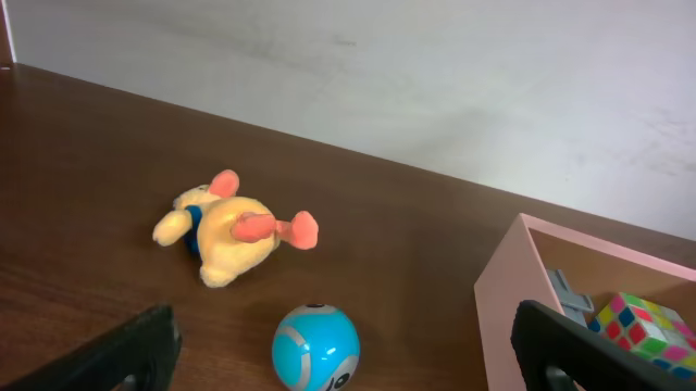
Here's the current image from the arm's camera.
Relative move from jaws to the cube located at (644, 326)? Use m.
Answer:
Right 0.261 m, down 0.168 m, forward 0.157 m
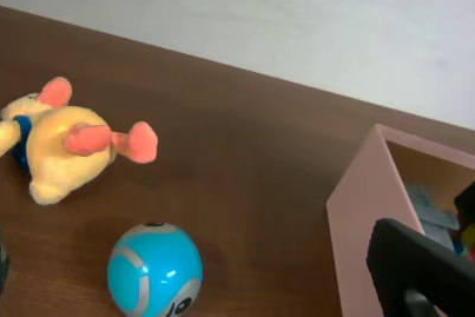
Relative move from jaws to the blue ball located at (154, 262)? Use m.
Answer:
Left 0.020 m, down 0.102 m, forward 0.084 m
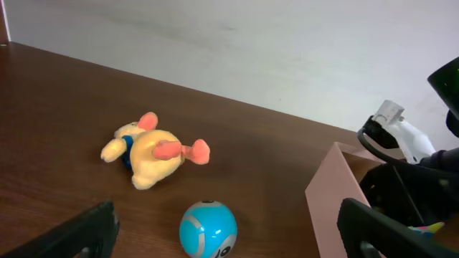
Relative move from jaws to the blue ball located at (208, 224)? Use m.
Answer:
Left 0.020 m, down 0.102 m, forward 0.084 m
